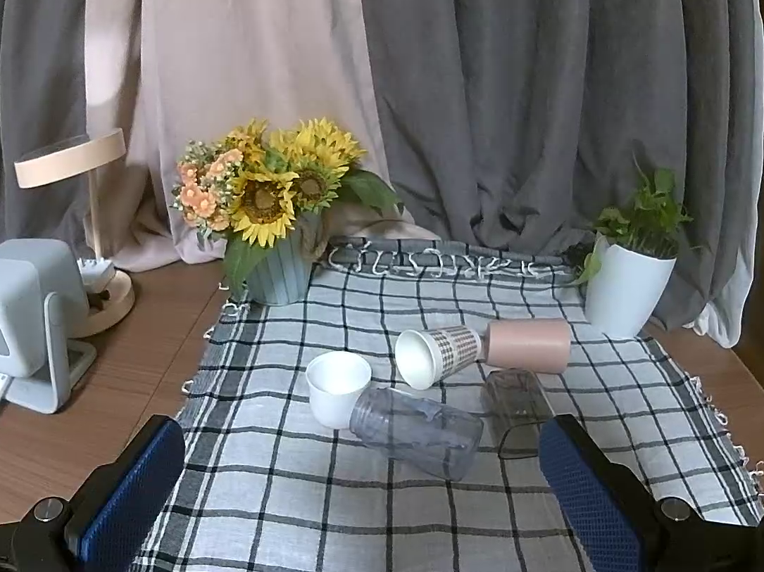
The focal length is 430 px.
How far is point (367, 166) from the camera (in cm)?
69.3
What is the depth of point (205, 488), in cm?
37.4
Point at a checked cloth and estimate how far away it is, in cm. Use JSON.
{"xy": [301, 546], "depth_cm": 33.1}
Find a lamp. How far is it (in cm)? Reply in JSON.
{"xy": [74, 155], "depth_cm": 45.3}
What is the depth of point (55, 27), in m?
0.52
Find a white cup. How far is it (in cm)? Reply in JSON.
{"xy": [336, 375], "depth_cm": 46.2}
